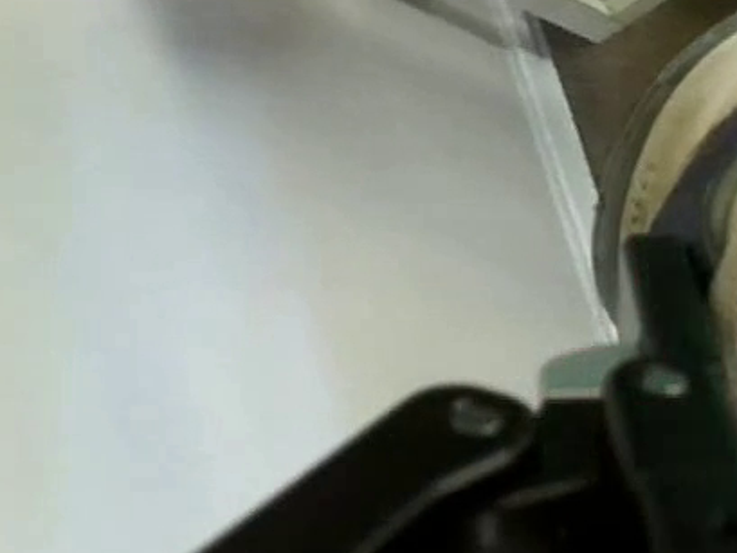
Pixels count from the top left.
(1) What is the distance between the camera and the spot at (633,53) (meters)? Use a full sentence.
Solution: The z-distance from the camera to the spot at (633,53) is 1.527 m.
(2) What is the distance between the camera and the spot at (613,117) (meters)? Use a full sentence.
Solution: The z-distance from the camera to the spot at (613,117) is 1.540 m.
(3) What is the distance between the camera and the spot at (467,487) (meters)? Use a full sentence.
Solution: The z-distance from the camera to the spot at (467,487) is 0.112 m.
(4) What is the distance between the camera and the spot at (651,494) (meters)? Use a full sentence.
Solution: The z-distance from the camera to the spot at (651,494) is 0.103 m.
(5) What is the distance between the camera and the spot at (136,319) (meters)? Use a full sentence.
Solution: The z-distance from the camera to the spot at (136,319) is 0.869 m.
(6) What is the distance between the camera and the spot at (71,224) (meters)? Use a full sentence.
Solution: The z-distance from the camera to the spot at (71,224) is 0.850 m.
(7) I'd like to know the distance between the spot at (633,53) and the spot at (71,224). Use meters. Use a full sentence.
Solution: A string stretched from the spot at (633,53) to the spot at (71,224) would measure 0.871 m.
